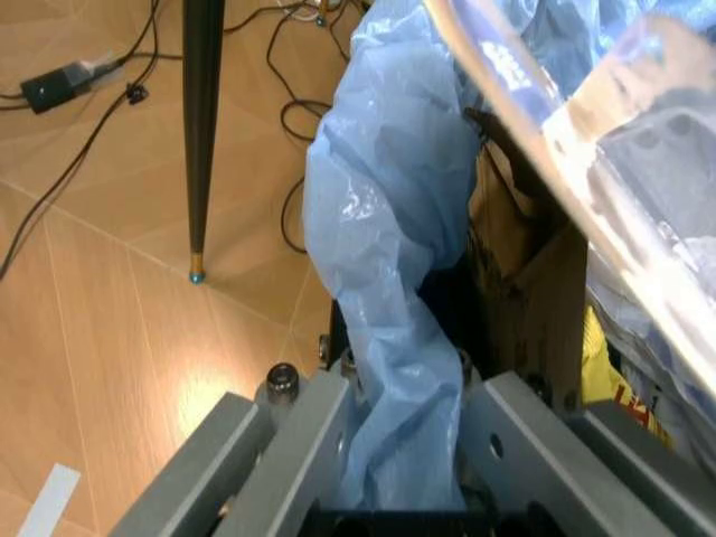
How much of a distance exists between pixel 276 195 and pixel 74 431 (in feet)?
1.828

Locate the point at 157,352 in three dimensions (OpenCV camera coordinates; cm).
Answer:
(-41.2, 13.0, 74.7)

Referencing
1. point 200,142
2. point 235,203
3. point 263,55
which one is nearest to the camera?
point 200,142

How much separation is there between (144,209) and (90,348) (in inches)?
10.09

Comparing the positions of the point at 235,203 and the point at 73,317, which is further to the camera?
the point at 235,203

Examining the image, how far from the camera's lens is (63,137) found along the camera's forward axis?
0.850m

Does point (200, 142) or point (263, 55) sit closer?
point (200, 142)

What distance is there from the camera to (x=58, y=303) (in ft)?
2.396

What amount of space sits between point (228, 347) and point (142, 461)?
22.0 cm

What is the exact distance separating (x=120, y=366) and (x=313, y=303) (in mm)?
408

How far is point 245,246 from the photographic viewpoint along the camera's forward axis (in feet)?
2.850

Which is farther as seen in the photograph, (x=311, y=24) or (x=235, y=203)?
(x=311, y=24)

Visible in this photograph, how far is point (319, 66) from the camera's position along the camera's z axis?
1117 millimetres

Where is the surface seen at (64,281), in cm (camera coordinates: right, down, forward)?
(-60.6, 1.9, 74.7)

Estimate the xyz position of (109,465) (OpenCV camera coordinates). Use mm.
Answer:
(-458, 274, 667)

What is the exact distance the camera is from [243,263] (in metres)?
0.854

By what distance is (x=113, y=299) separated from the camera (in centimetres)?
75.9

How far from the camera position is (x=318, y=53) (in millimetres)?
1136

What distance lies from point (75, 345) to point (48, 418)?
0.352 ft

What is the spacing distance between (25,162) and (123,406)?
1.611 ft

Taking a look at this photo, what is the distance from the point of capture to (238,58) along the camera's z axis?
105.4cm

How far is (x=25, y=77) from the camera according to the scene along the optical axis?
876mm

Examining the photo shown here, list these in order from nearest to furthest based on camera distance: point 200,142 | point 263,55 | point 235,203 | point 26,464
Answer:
point 200,142, point 26,464, point 235,203, point 263,55
